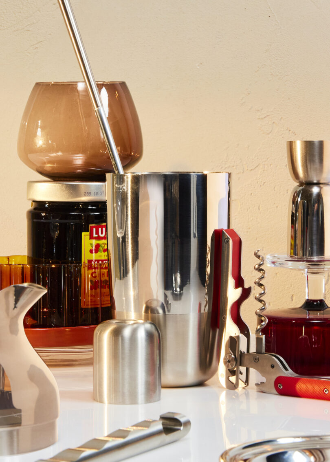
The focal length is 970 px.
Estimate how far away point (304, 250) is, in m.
0.611
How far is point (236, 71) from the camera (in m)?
0.926
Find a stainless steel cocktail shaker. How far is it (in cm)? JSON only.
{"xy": [168, 261], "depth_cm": 60.3}
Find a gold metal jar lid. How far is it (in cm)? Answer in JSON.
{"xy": [66, 191], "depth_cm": 66.9}
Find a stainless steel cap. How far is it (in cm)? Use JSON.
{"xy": [126, 361], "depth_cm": 56.7}
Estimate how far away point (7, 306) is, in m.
0.501
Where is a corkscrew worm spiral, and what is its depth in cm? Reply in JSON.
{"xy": [260, 293], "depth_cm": 62.7}
